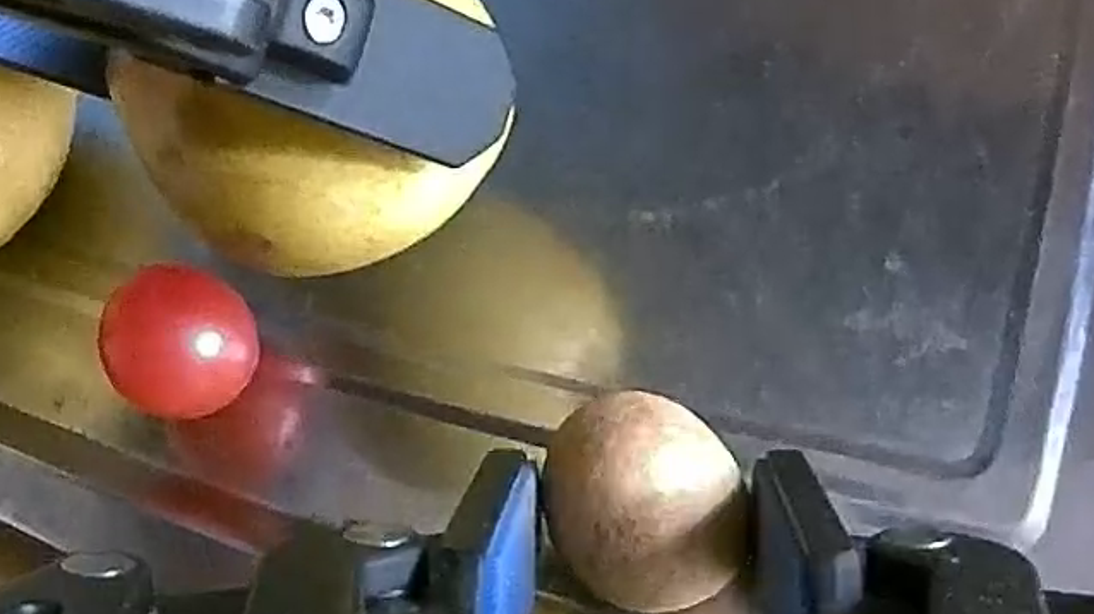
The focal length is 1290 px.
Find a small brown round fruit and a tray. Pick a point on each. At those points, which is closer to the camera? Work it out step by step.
Small brown round fruit: pixel (645, 494), depth ≈ 13.6 cm
Tray: pixel (950, 138), depth ≈ 20.1 cm
Comparison: 13.6 < 20.1
Answer: small brown round fruit
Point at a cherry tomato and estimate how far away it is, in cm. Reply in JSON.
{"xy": [179, 340], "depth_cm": 18.4}
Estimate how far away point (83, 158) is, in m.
0.237
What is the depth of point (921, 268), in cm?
18.9
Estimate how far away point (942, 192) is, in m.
0.196
